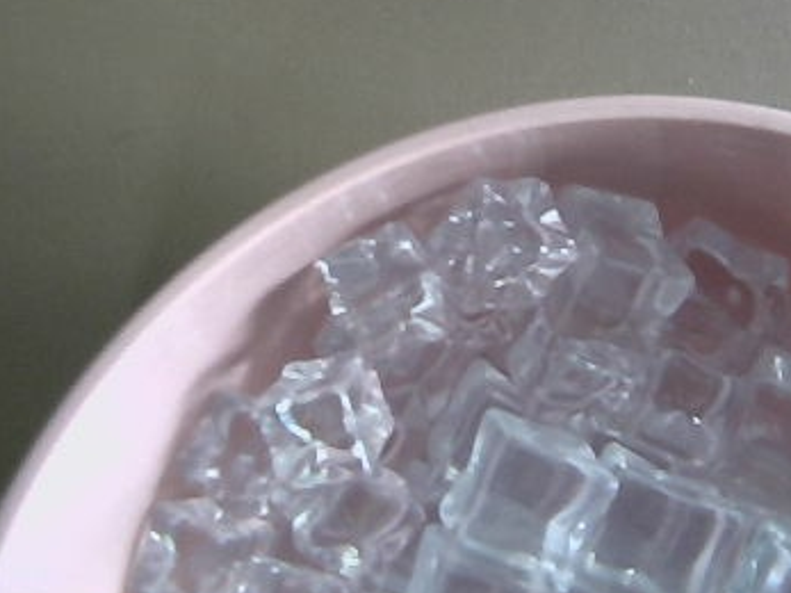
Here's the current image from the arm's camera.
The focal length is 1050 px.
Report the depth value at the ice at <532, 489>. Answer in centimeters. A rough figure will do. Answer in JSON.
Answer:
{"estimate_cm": 19}
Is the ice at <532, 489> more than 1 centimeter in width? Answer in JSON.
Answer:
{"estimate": true}
